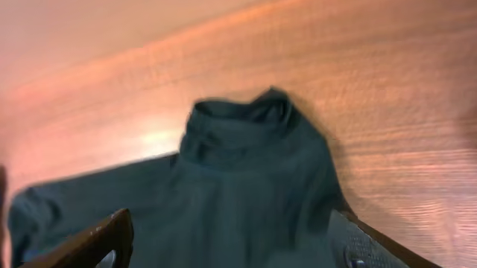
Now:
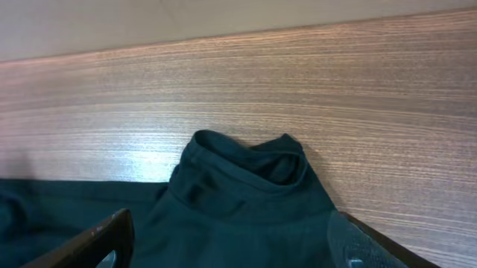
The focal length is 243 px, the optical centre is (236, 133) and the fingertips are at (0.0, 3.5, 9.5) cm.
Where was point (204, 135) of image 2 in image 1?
[203, 104]
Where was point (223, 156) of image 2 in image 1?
[222, 117]
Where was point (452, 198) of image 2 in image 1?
[421, 107]
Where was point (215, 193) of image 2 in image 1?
[219, 148]
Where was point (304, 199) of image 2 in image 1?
[295, 136]
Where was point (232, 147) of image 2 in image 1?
[228, 108]
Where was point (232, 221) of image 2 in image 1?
[237, 169]
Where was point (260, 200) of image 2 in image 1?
[258, 145]
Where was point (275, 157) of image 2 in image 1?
[265, 107]
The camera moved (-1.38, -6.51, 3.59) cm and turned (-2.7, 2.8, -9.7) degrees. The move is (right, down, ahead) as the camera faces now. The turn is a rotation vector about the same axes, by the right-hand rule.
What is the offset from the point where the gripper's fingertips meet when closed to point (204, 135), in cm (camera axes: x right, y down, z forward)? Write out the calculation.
Match in image 1: (203, 104)
Lens distortion: small
With the camera's turn undone = (203, 104) rotated by (2.7, -2.8, 9.7) degrees = (197, 86)
Disparity in y = 86 - 135 = -49 px
Pixels from centre = 86 - 133 = -47 px
Depth = (focal length * move down - pixels from centre * move ahead) / disparity = (243 * (-6.51) - (-47) * 3.59) / (-49) = (-1581.93 - (-168.73)) / (-49) = -1413.2 / (-49) = 28.8 cm
Right of the camera = (x - centre x) * depth / focal length = (204 - 236) * 28.8 / 243 = -3.8 cm
Down from the camera = (y - centre y) * depth / focal length = (135 - 133) * 28.8 / 243 = 0.2 cm
Offset = (right, down, depth) - fingertips = (-3.8, 0.2, 28.8) - (0.0, 3.5, 9.5) = (-3.8, -3.3, 19.3) cm
Between the fingers? no
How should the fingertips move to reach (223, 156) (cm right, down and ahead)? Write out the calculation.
Match in image 1: (222, 117)
Lens distortion: small
With the camera's turn undone = (222, 117) rotated by (2.7, -2.8, 9.7) degrees = (214, 102)
Disparity in y = 102 - 156 = -54 px
Pixels from centre = 102 - 133 = -31 px
Depth = (focal length * move down - pixels from centre * move ahead) / disparity = (243 * (-6.51) - (-31) * 3.59) / (-54) = (-1581.93 - (-111.29)) / (-54) = -1470.64 / (-54) = 27.2 cm
Right of the camera = (x - centre x) * depth / focal length = (223 - 236) * 27.2 / 243 = -1.5 cm
Down from the camera = (y - centre y) * depth / focal length = (156 - 133) * 27.2 / 243 = 2.6 cm
Offset = (right, down, depth) - fingertips = (-1.5, 2.6, 27.2) - (0.0, 3.5, 9.5) = (-1.5, -0.9, 17.7) cm
Between the fingers? no
